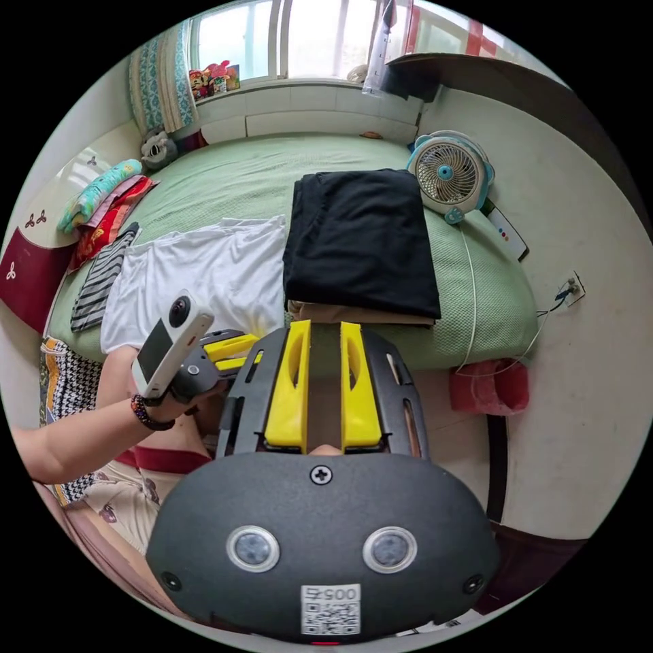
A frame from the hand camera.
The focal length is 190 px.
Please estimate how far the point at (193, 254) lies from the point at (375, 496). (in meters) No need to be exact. ~0.55 meters
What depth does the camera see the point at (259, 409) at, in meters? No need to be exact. ~0.07 meters
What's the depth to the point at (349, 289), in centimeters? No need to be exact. ~25 centimeters
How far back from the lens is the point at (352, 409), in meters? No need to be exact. ~0.07 meters
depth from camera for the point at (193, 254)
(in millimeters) ~391 millimeters
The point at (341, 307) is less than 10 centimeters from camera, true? No
